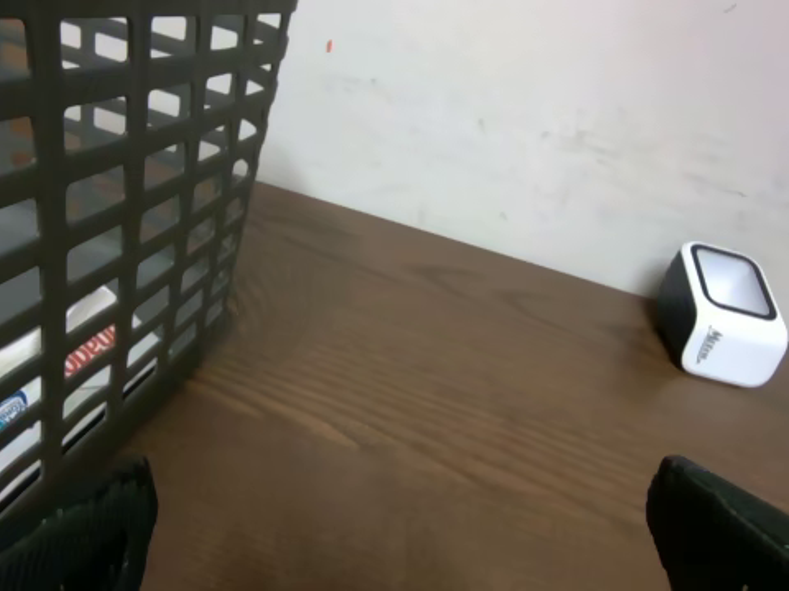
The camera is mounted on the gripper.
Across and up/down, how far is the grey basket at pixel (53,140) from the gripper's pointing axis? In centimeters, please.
9 centimeters to the left, 5 centimeters up
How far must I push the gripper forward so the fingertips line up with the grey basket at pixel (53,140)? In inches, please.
3 inches
